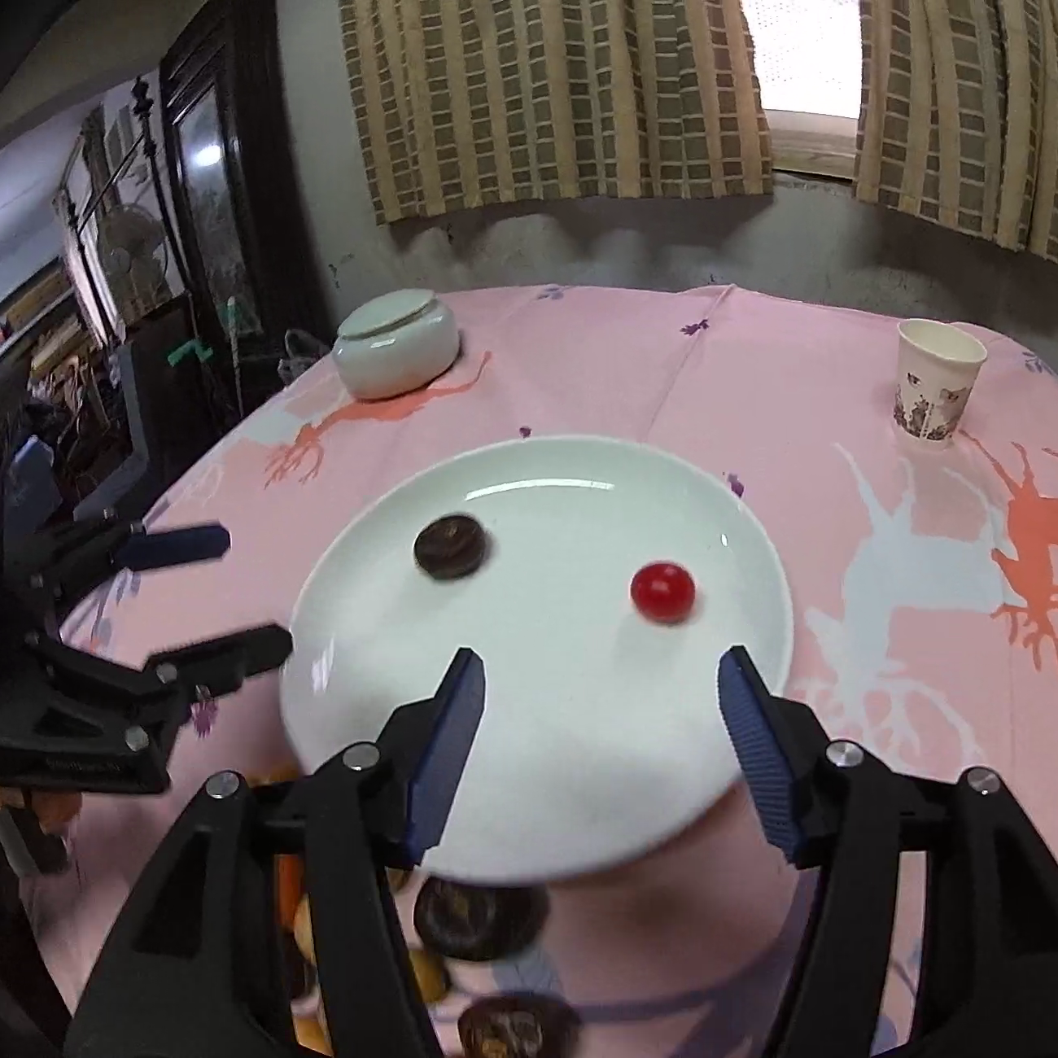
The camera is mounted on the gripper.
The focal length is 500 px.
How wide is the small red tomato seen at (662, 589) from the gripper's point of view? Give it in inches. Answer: 1.2
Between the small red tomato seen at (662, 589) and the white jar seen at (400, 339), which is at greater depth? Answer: white jar
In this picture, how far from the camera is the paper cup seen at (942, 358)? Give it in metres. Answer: 0.262
